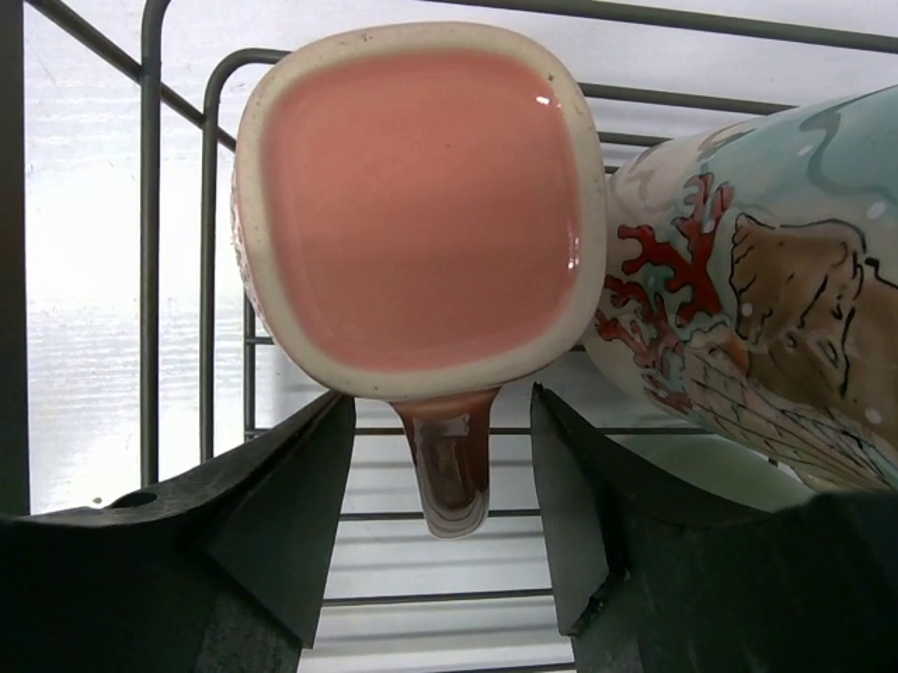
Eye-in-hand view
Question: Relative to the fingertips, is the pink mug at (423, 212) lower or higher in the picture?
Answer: Higher.

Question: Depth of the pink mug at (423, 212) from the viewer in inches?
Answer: 3.4 inches.

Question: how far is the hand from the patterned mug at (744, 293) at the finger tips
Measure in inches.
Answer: 3.1 inches.

